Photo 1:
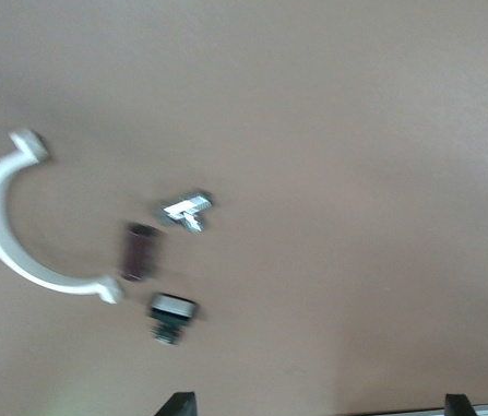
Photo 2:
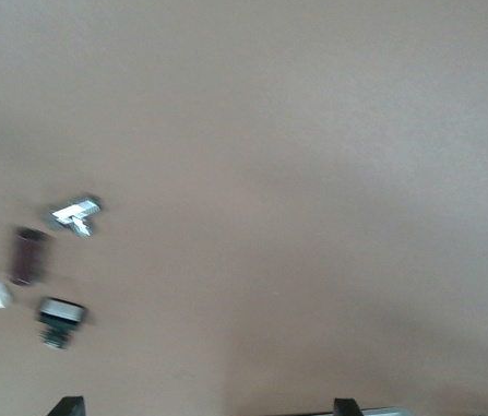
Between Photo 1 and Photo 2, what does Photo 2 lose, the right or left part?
left
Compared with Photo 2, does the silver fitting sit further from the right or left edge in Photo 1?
left
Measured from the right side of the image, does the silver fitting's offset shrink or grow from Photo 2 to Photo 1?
shrink
